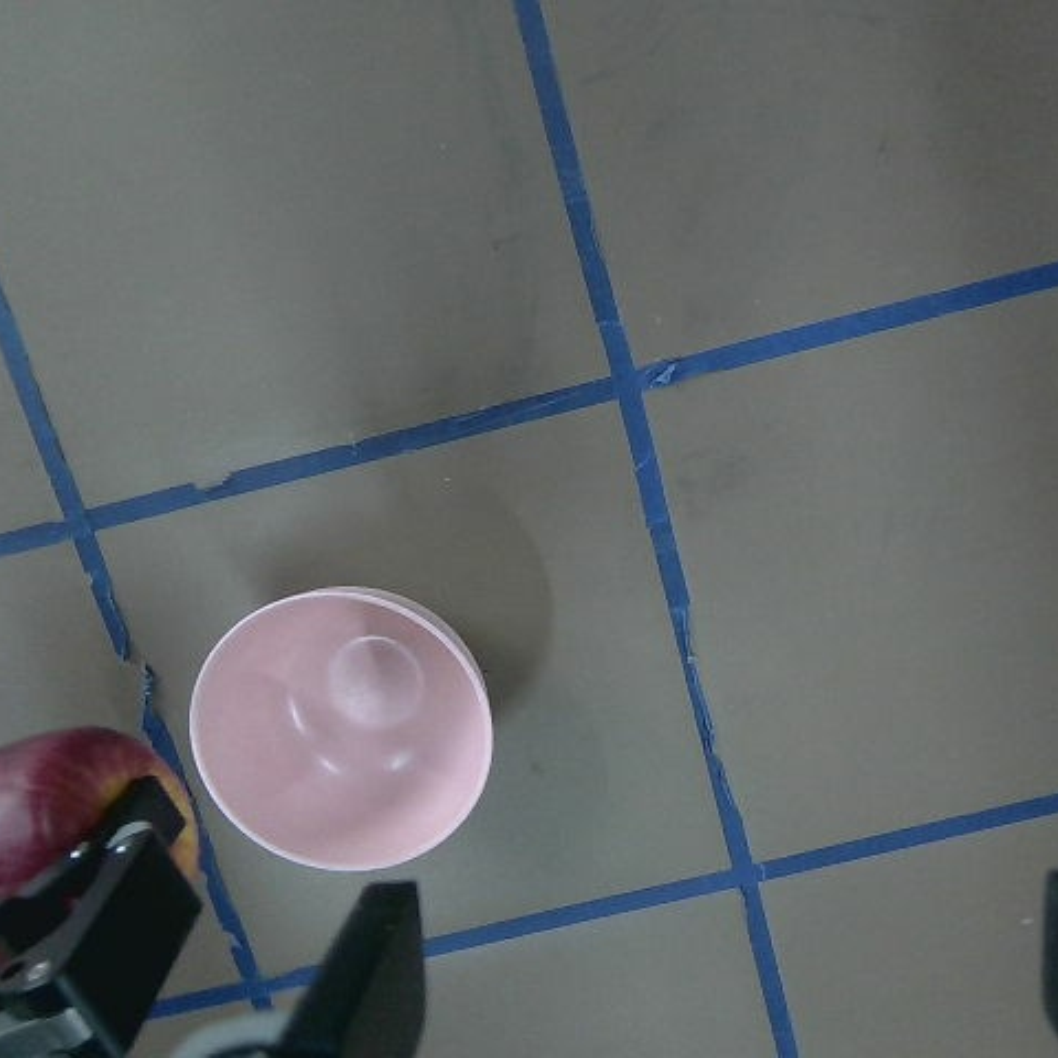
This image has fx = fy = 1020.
Measure the width of the small deep pink bowl near (340, 704) from the image. [mm]
Answer:
Approximately 118 mm
The small deep pink bowl near (340, 704) — depth (mm)?
Answer:
Approximately 463 mm
depth from camera for the apple near (31, 799)
[mm]
Answer:
Approximately 289 mm
